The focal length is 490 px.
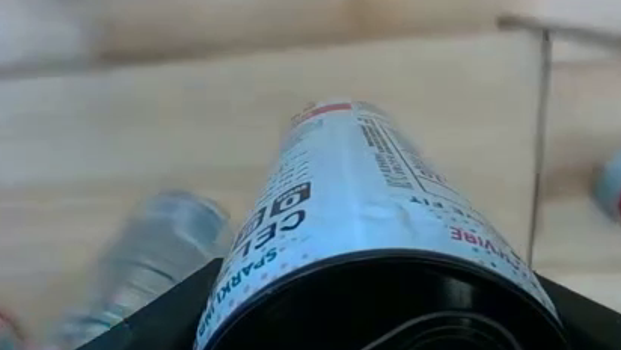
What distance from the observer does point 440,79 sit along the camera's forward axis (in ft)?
0.789

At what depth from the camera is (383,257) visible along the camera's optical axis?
0.216ft

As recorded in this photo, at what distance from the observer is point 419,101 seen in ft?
0.803

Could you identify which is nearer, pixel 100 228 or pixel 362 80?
pixel 362 80

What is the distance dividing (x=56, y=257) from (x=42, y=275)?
0.016m

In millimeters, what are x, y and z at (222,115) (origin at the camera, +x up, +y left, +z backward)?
(30, 45, -251)

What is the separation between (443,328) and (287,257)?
0.024 metres

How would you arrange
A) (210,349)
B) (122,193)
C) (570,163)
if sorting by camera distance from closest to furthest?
(210,349) → (122,193) → (570,163)

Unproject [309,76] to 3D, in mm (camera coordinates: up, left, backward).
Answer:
(48, 0, -243)

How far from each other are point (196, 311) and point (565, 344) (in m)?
0.055

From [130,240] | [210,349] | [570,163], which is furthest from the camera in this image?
[570,163]

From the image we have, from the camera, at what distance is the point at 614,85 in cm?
28.3

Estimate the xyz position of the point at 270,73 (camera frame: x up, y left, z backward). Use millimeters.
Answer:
(50, 20, -243)

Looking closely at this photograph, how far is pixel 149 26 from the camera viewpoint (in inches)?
11.04

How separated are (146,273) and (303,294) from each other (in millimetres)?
147

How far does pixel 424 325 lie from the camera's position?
67 millimetres

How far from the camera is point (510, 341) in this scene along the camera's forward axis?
66 mm

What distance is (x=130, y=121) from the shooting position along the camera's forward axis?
0.835ft

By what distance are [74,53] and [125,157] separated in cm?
7.7

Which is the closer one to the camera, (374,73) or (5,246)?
(374,73)

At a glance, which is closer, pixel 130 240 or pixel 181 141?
pixel 130 240

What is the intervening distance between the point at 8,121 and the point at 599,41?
32.4 cm

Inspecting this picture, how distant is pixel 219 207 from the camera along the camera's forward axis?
268 mm
